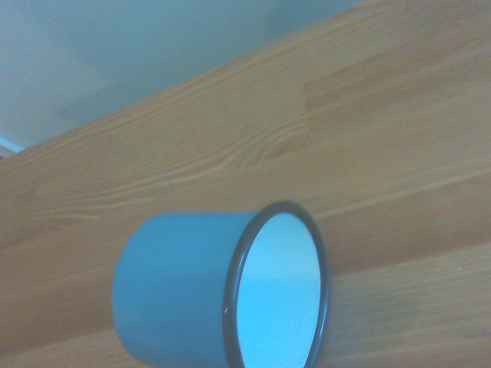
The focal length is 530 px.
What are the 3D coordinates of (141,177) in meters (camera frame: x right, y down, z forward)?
(-0.076, -0.004, 0.389)

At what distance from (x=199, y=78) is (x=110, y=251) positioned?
14.1 centimetres

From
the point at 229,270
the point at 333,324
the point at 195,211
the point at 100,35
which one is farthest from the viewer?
the point at 100,35

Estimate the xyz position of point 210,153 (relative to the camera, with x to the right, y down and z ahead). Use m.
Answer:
(-0.024, -0.021, 0.364)

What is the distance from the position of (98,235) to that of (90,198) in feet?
0.111

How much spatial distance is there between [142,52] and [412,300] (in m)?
0.652

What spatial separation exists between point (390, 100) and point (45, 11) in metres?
0.575

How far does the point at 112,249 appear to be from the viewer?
0.379m

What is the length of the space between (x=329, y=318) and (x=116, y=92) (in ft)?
2.310

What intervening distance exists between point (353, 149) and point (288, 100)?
0.060m

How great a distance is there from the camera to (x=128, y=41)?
0.789m

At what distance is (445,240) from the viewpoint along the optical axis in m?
0.268

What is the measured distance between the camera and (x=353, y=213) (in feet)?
0.976

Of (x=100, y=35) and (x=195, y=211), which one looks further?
(x=100, y=35)

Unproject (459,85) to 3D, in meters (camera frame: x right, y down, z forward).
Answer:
(0.116, -0.054, 0.293)

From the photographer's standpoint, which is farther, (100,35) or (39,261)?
(100,35)

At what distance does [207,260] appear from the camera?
0.773 feet

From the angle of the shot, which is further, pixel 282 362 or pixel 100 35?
pixel 100 35

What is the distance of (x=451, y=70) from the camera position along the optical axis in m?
0.298

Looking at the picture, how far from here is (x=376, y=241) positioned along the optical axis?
0.286 metres

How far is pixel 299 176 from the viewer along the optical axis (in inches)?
12.72

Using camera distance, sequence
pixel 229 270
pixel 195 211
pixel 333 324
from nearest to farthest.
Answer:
1. pixel 229 270
2. pixel 333 324
3. pixel 195 211

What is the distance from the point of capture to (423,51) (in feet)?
1.018
